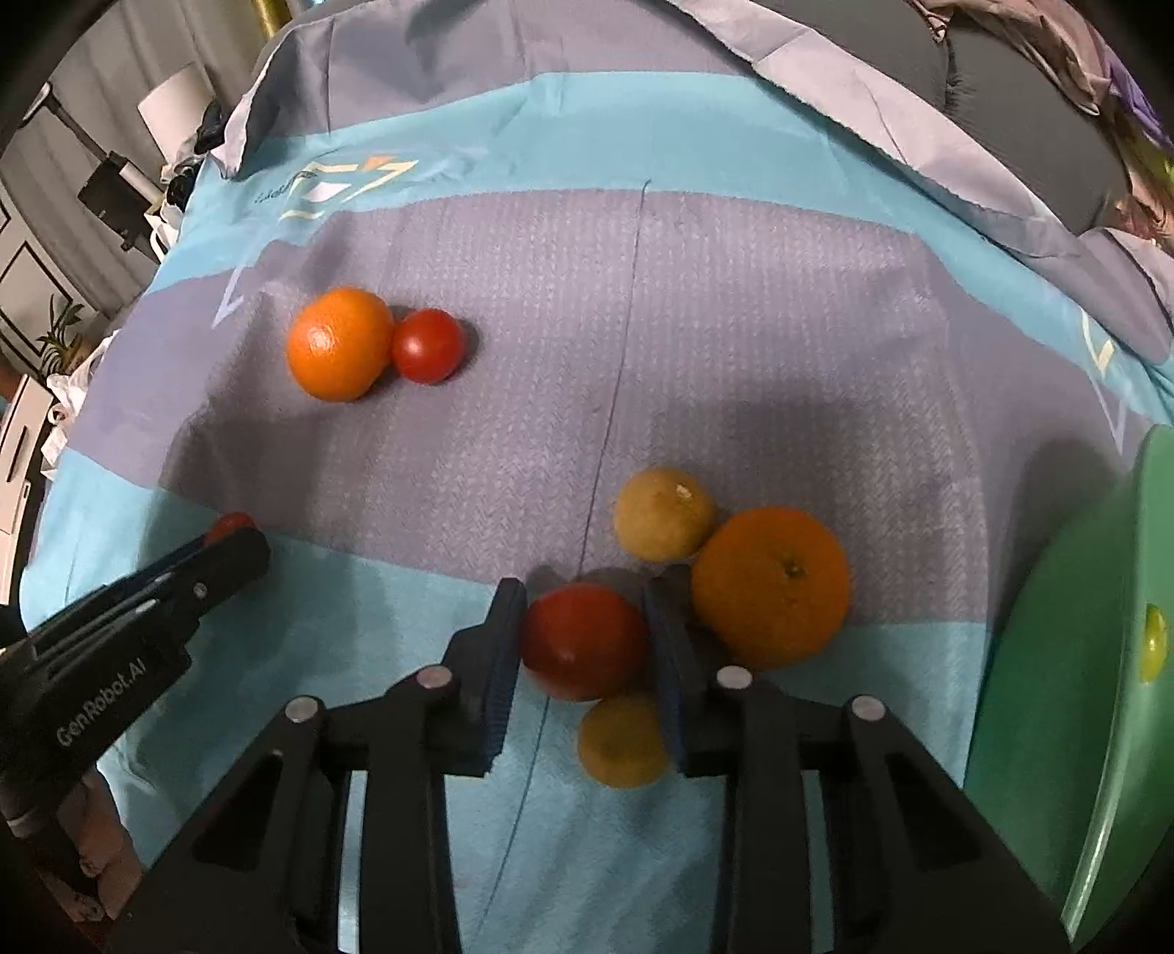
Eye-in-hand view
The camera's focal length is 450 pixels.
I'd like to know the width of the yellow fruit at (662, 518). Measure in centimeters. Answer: 2.7 cm
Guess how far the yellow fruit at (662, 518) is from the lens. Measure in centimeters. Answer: 11.4 cm
